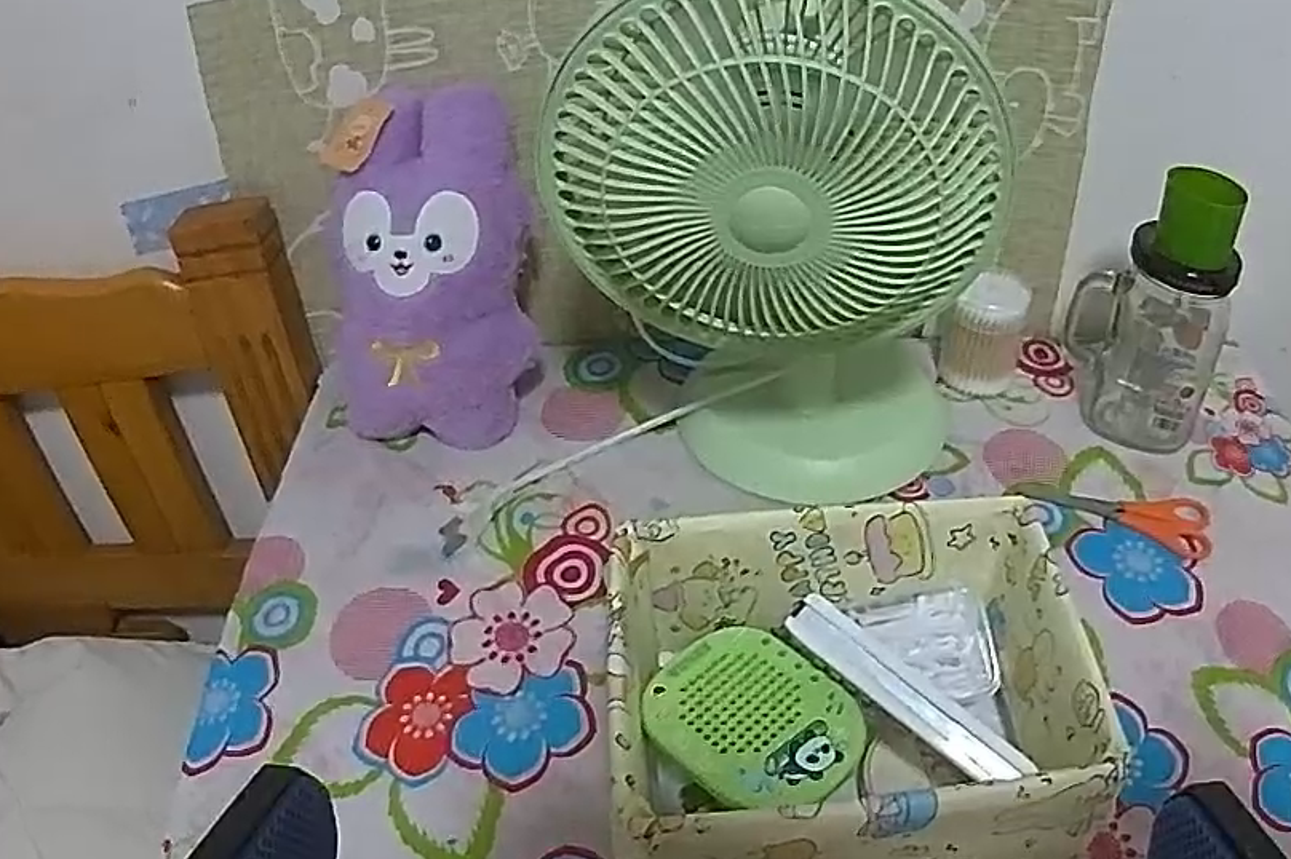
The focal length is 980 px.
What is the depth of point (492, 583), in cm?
54.0
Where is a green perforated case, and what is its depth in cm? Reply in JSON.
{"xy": [753, 712], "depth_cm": 39.8}
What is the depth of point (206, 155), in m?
0.575
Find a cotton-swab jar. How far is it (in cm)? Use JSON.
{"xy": [989, 332], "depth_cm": 62.6}
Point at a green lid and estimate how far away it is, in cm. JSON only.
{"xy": [1199, 219], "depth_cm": 51.0}
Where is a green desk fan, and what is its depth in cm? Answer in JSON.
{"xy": [782, 209], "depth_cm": 40.5}
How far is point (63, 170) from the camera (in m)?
0.562
